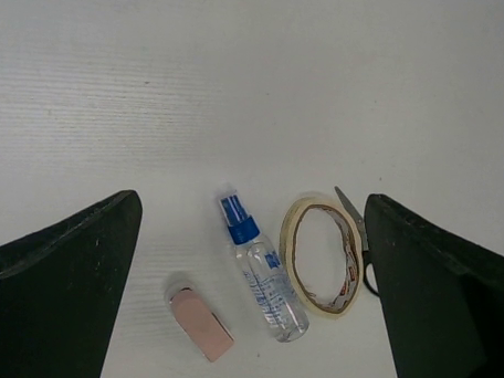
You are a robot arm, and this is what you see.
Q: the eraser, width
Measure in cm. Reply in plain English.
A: I'd put it at 2.3 cm.
